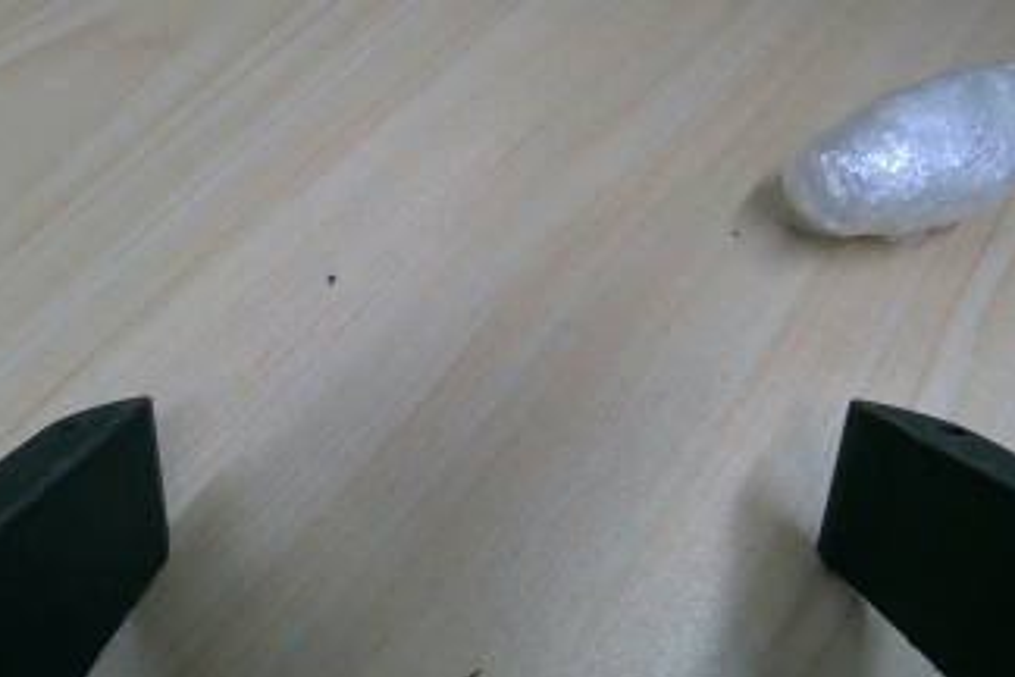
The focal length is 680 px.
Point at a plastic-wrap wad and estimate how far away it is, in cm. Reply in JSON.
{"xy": [928, 158], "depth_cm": 10.9}
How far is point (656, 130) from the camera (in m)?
0.13
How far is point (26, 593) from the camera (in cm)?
5.9
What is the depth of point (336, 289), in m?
0.12
